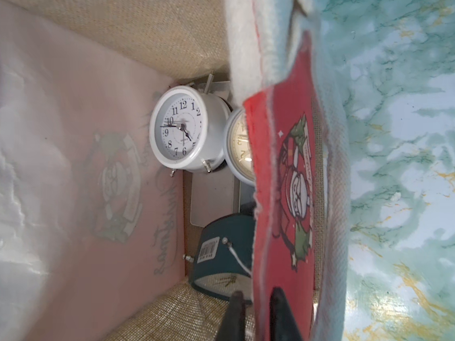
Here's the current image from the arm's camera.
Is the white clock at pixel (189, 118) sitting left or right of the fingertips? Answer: left
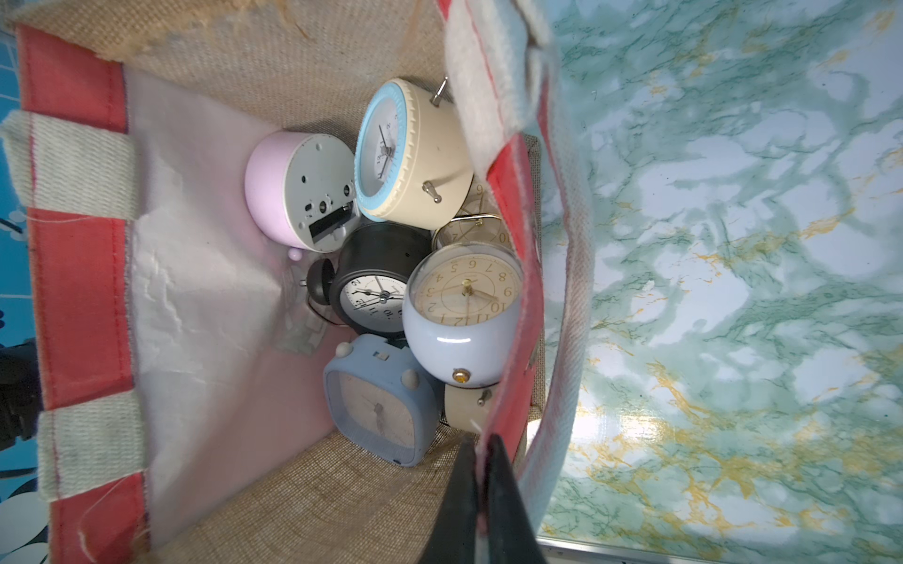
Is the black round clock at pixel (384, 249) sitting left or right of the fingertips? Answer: left
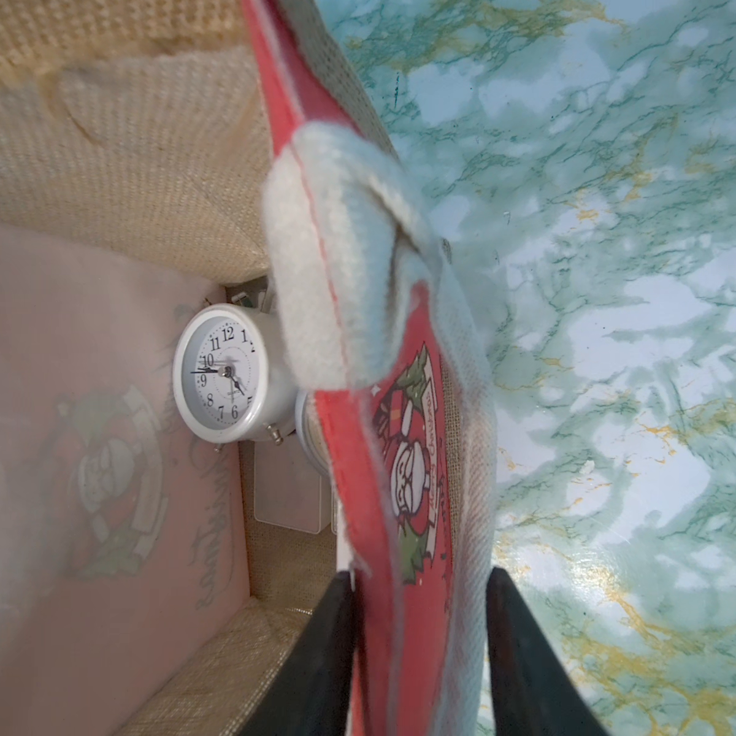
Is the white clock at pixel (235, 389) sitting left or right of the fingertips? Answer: left
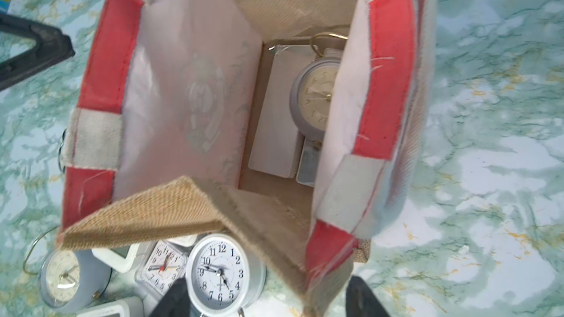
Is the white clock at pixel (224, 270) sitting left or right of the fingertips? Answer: left
